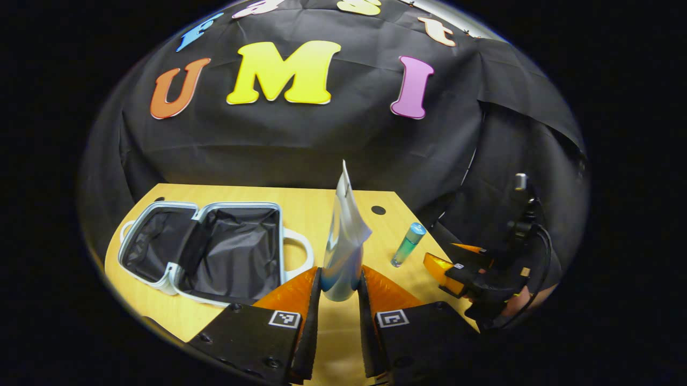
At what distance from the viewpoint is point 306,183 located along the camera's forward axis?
0.616 meters

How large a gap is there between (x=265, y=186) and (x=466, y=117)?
912mm

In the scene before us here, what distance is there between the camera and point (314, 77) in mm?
399

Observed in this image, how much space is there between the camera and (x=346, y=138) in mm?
541

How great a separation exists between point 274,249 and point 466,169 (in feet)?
2.695

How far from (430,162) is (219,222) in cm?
79.3

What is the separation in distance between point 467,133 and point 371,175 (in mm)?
505

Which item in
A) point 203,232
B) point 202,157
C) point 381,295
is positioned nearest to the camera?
point 381,295

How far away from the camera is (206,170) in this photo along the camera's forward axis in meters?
0.495

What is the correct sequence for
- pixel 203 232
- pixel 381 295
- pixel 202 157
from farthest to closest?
pixel 202 157 → pixel 203 232 → pixel 381 295

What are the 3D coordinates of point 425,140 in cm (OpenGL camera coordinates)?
(33.2, 24.9, -59.6)

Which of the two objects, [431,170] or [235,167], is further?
[431,170]

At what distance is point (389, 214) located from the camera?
1.813ft

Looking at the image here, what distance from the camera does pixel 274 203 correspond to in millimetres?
402

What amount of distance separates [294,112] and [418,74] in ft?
1.560

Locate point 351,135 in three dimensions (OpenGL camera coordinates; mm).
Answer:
(28, 224, -539)

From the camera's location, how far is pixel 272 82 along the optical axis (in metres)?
0.379

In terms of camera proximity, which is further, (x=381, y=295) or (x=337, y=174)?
(x=337, y=174)

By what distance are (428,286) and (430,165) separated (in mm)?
545

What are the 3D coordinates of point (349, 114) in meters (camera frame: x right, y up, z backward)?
(0.020, 0.294, -0.493)

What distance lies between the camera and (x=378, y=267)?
35.5 centimetres

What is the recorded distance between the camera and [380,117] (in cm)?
51.6

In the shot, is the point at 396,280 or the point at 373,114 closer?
the point at 396,280
